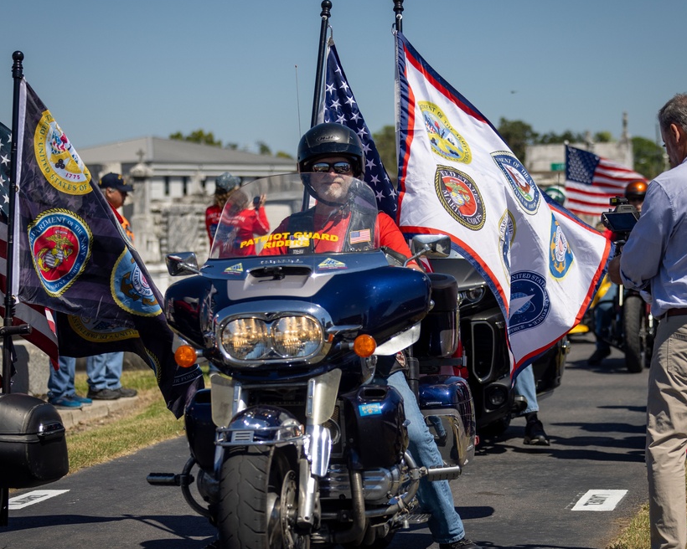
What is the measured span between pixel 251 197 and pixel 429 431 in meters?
1.35

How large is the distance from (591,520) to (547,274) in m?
1.79

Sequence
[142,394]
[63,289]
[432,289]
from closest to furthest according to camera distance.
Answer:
[432,289] → [63,289] → [142,394]

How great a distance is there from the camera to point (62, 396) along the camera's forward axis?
33.9 feet

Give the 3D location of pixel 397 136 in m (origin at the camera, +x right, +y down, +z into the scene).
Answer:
(0.35, -0.88, 7.32)

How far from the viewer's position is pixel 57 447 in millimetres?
5313

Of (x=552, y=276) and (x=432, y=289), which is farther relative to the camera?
(x=552, y=276)

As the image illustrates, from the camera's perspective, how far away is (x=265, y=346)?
4.48 meters

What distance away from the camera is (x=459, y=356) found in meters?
6.22

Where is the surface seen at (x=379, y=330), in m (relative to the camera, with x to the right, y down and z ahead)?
(0.14, 0.23, 4.63)

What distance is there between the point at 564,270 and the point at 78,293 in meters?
3.15

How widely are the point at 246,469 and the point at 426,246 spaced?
1.36 meters

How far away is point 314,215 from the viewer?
16.8ft

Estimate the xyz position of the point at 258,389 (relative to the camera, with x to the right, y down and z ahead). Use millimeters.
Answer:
(-344, 466, 4605)

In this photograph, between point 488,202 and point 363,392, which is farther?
point 488,202

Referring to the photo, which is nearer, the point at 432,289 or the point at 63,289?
the point at 432,289

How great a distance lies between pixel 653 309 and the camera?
4915 mm

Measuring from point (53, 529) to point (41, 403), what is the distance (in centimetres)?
121

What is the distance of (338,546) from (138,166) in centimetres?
2024

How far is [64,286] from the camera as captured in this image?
674 centimetres

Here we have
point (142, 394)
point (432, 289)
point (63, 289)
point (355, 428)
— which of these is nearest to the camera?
point (355, 428)

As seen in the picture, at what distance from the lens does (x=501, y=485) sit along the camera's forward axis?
23.9 feet

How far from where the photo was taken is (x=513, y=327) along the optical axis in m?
7.24
